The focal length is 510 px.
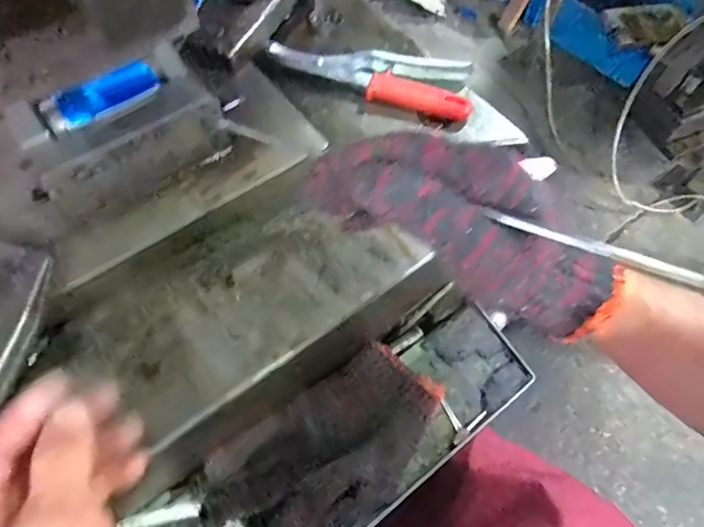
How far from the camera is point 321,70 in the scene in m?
0.453

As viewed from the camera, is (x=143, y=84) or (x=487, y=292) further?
(x=143, y=84)

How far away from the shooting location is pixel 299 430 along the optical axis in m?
0.427

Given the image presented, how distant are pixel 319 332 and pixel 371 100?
0.712ft

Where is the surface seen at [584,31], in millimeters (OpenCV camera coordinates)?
(734, -734, 1619)

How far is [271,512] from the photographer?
414 mm

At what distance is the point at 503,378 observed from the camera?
491mm

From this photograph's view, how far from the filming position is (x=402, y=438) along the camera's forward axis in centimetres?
43.2

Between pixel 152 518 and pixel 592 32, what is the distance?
179.2 cm

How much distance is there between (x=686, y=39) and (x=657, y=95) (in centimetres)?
19.1

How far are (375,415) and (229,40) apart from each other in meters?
0.331

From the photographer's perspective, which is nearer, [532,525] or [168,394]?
[168,394]

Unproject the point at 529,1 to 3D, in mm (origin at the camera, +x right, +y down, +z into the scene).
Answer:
(582, -860, 1680)

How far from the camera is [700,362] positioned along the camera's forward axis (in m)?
0.283

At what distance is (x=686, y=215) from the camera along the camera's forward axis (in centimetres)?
143.0

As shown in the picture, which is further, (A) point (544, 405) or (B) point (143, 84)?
(A) point (544, 405)

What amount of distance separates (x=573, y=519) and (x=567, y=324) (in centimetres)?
31.0

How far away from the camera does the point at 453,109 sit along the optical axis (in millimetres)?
442

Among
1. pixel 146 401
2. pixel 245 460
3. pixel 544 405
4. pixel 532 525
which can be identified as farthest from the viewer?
pixel 544 405

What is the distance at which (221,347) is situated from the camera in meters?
0.346

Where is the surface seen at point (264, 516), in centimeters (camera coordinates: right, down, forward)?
(-7.0, 20.4, 41.2)

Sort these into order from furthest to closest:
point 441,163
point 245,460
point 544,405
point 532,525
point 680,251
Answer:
point 680,251, point 544,405, point 532,525, point 245,460, point 441,163

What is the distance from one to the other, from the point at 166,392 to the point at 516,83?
5.392 ft
